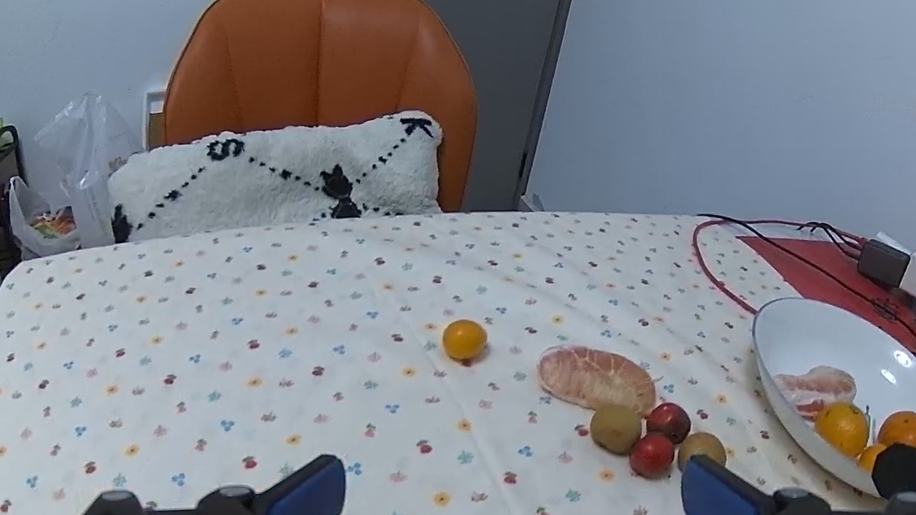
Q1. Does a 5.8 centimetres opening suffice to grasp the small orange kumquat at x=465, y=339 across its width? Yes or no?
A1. Yes

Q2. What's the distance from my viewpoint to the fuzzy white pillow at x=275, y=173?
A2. Approx. 0.631 metres

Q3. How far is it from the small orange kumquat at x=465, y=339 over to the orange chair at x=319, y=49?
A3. Approx. 0.649 metres

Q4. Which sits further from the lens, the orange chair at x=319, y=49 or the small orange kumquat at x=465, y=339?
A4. The orange chair

